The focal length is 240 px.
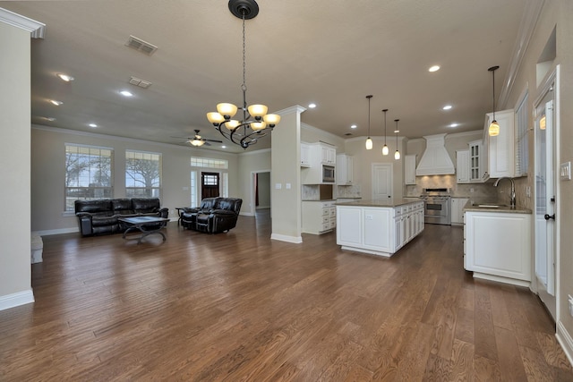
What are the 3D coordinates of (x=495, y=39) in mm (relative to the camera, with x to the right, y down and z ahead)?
(2457, -1779, 2816)

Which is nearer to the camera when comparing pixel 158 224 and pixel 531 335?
pixel 531 335

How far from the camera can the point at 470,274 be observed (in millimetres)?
3195

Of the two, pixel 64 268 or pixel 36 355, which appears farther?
pixel 64 268

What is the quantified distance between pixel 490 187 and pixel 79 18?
9.62m

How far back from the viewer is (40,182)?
6.41 metres

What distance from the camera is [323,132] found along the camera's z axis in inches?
283

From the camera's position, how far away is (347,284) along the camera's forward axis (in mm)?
2863

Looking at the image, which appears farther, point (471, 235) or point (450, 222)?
point (450, 222)

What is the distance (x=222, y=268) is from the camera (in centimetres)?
349

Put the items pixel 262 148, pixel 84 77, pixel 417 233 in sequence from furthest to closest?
pixel 262 148 → pixel 417 233 → pixel 84 77

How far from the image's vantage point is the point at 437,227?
7008 mm

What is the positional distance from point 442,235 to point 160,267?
6065 mm

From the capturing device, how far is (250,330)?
1.96m

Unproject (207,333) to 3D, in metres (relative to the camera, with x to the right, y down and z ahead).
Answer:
(-0.64, 1.15, 1.93)

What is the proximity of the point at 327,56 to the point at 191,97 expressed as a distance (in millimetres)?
2717

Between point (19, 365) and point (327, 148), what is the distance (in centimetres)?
629

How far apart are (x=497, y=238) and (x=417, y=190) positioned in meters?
5.80

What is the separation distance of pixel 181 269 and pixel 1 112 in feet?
8.33

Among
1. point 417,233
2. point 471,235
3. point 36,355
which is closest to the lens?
point 36,355

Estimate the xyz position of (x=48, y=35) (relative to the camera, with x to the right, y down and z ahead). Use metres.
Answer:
(-2.69, -1.76, 2.71)

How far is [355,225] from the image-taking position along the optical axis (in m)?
4.32

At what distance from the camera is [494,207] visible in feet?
10.4
